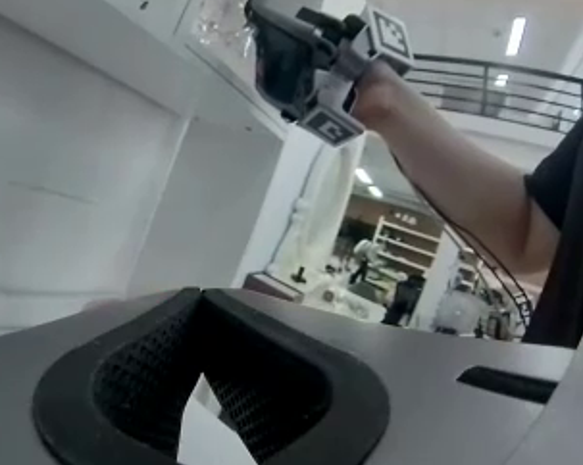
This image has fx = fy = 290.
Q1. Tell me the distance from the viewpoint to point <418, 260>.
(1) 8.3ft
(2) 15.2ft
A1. 2

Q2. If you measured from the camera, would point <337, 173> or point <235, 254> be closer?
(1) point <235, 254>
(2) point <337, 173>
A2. 1

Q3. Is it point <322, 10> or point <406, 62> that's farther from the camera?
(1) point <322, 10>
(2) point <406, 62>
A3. 1

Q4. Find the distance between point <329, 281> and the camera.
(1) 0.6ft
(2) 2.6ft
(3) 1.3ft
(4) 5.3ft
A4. 4

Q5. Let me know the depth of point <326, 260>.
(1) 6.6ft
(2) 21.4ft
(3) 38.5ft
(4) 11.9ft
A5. 1

